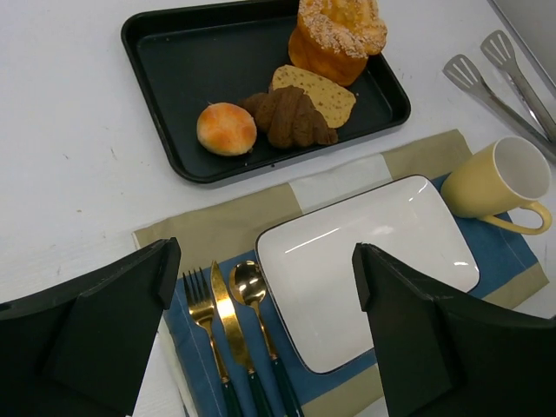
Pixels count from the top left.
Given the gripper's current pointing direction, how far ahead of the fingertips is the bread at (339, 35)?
34.4cm

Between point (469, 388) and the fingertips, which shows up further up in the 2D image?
the fingertips

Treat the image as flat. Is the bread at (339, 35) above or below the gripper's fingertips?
above

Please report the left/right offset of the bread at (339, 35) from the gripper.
right by 7.7cm

